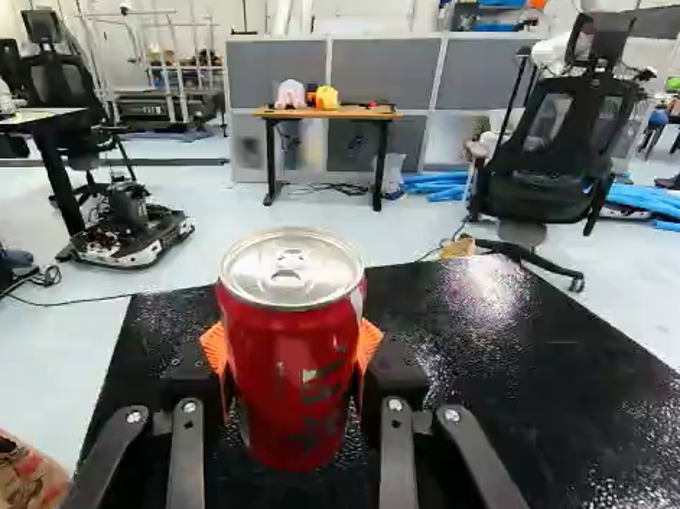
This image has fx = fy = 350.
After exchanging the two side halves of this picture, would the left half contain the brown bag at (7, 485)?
no
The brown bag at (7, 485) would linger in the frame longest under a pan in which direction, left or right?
left
